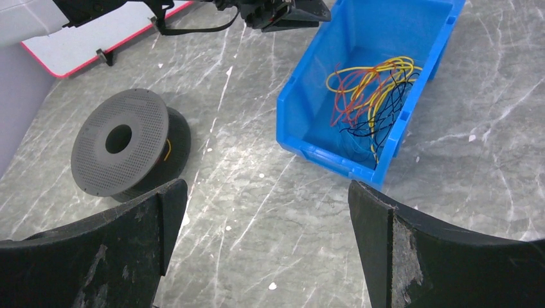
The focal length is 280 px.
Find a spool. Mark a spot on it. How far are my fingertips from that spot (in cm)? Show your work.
Where the fingertips would meet: at (266, 187), depth ≈ 14.9 cm
Spool: at (119, 142), depth ≈ 49.9 cm
Forward = object depth − fingertip depth = 49.9 − 14.9 = 35.0 cm
Right of the fingertips ≈ -27.8 cm
Down from the fingertips ≈ -3.8 cm
Total distance = √(forward² + right² + down²) = √(35.0² + (-27.8)² + (-3.8)²) = 44.9 cm
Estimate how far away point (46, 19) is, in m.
0.209
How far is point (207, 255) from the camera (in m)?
0.420
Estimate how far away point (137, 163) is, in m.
0.438
